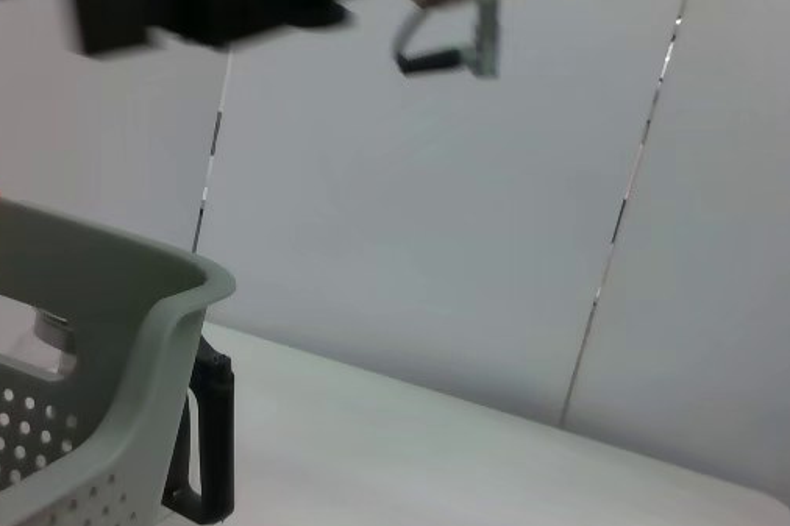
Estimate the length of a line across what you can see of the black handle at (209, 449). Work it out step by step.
Actual size ≈ 8.7 cm
Endpoints: (193, 521), (230, 364)
Size in pixels = √((230 − 193)² + (521 − 364)²) = 161 px
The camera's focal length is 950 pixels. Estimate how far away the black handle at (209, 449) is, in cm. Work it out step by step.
Depth = focal length × actual size / size in pixels = 950 × 8.7 / 161 = 51.3 cm
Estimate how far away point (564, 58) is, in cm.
83.0
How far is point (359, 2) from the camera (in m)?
0.851
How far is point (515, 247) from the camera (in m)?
0.868
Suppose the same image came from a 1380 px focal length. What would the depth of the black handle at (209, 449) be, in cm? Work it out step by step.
Depth = focal length × actual size / size in pixels = 1380 × 8.7 / 161 = 74.6 cm
